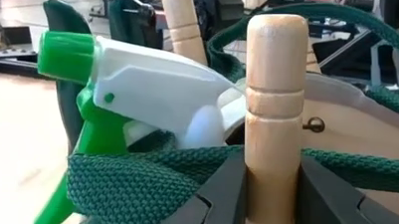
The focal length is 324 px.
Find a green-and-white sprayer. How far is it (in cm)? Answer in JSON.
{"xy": [136, 98], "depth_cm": 12.3}
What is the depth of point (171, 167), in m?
0.118
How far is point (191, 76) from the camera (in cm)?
13.0
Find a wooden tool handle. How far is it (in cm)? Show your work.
Location: (273, 137)
Edge pixels: (245, 155), (300, 155)
Span in pixels = 300 - 245 = 55 px
True span ≈ 1.7 cm
Distance from the camera = focal length * true span / span in pixels = 324 * 1.7 / 55 = 10.0 cm
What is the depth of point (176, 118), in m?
0.131
